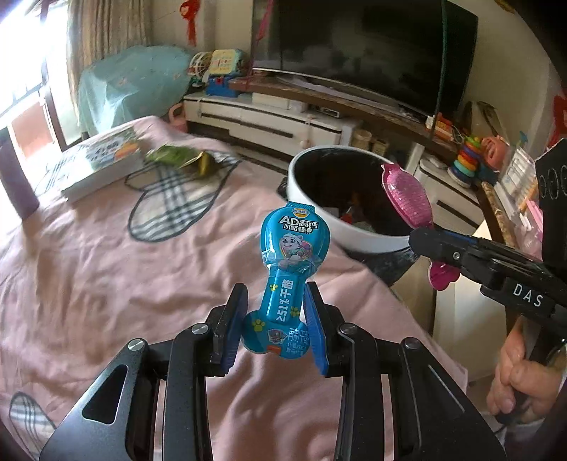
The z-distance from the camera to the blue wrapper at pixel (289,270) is 11.7 cm.
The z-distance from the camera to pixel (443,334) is 49.6 cm.
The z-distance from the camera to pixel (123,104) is 96.8 cm.
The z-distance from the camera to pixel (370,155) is 31.8 cm.
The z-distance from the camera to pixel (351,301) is 17.4 cm.
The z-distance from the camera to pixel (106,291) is 16.5 cm.
